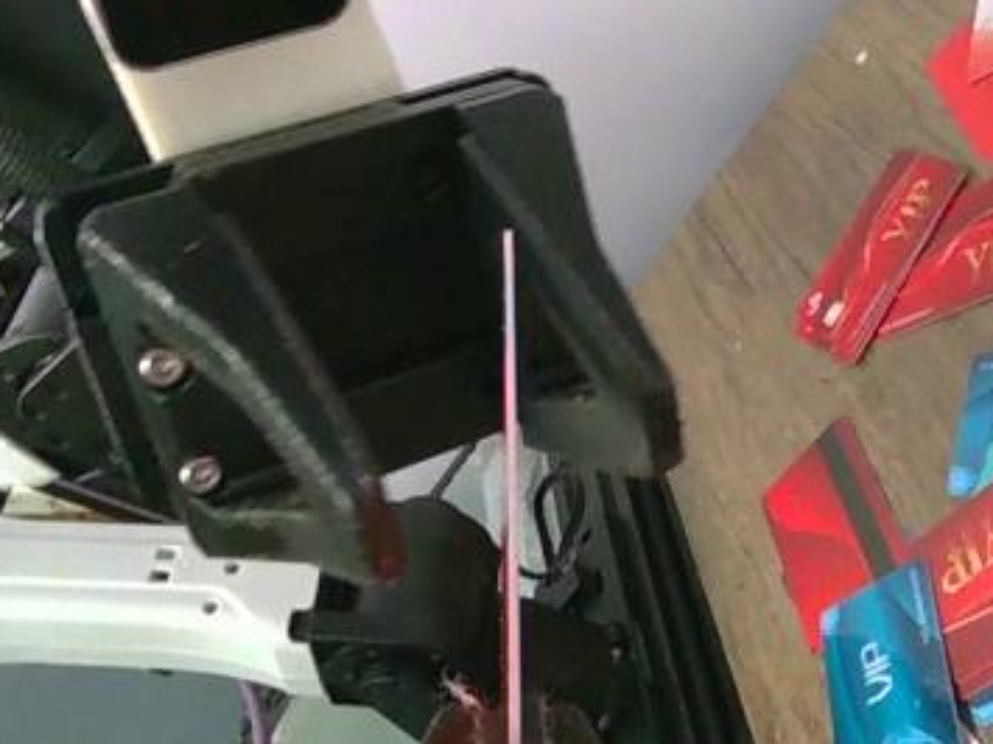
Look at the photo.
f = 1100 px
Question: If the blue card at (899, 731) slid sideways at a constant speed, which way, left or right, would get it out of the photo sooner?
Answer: right

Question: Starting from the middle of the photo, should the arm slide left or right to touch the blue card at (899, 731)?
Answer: right

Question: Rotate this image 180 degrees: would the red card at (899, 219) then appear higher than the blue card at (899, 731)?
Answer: no

